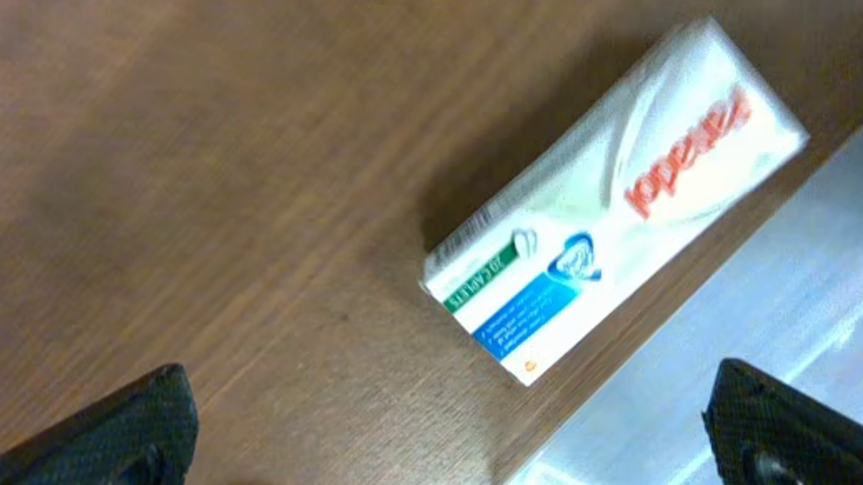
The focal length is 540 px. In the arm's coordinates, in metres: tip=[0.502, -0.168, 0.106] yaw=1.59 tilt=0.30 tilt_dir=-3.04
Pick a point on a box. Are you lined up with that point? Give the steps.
Box: pixel (690, 132)
Going straight down, the gripper lands at: (459, 264)
Gap right in the picture ≈ 0.070 m
Gap up in the picture ≈ 0.044 m
Picture right, in the arm's axes = (cos(yaw), sin(yaw)) = (cos(1.59), sin(1.59)) = (-0.019, 1.000)
Picture up, in the arm's axes = (-sin(yaw), cos(yaw)) = (-1.000, -0.019)
Move = gap right × picture right + gap up × picture up = 0.070 × (-0.019, 1.000) + 0.044 × (-1.000, -0.019) = (-0.045, 0.069) m
Target = tip + move = (0.502, -0.168) + (-0.045, 0.069) = (0.457, -0.099) m
Distance to move = √((-0.045)² + 0.069²) = 0.082 m
Lined up (within 0.02 m)? 0.082 ≥ 0.02, so no
